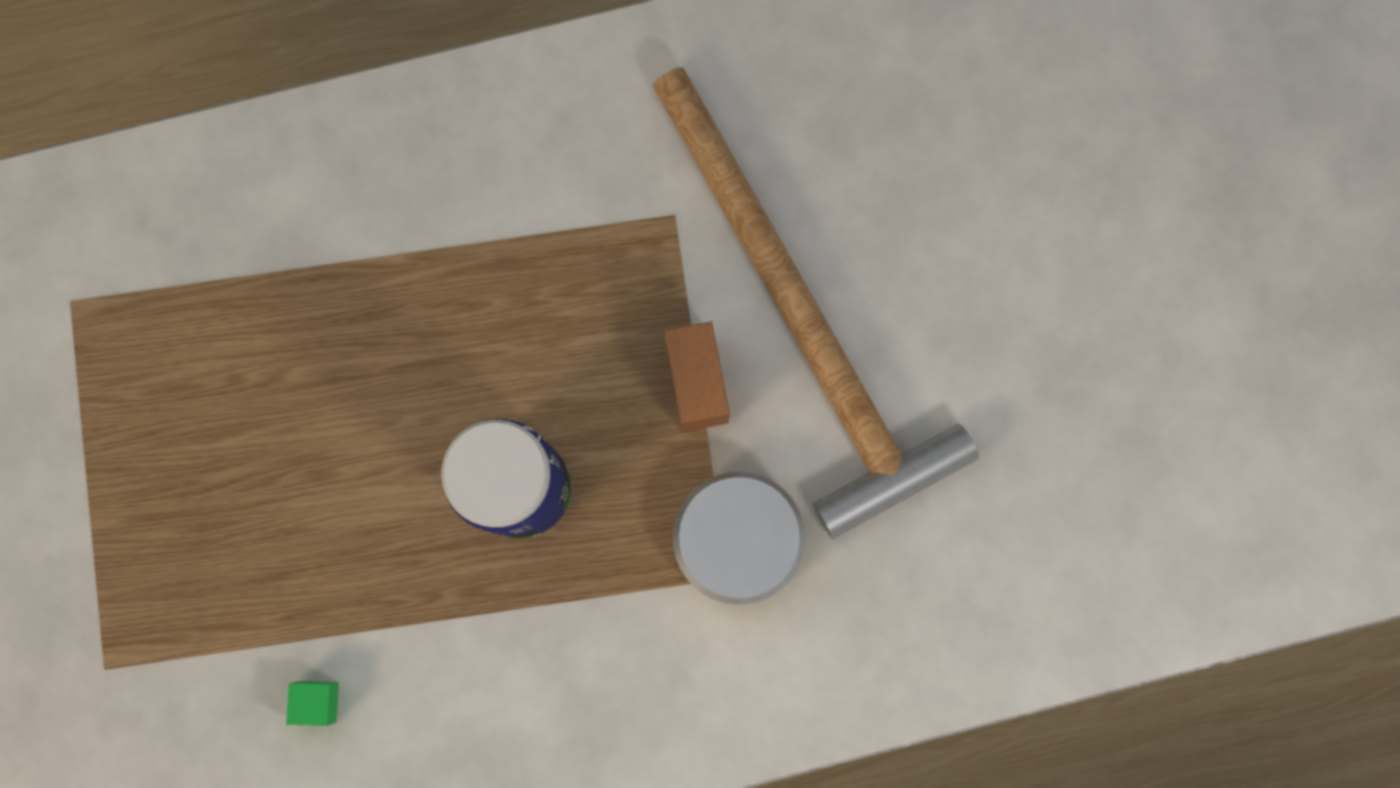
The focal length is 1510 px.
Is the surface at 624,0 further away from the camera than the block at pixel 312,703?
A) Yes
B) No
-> A) Yes
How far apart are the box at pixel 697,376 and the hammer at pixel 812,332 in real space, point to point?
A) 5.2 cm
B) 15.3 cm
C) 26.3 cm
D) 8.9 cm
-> D) 8.9 cm
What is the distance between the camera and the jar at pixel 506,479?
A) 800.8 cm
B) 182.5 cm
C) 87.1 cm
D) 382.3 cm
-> C) 87.1 cm
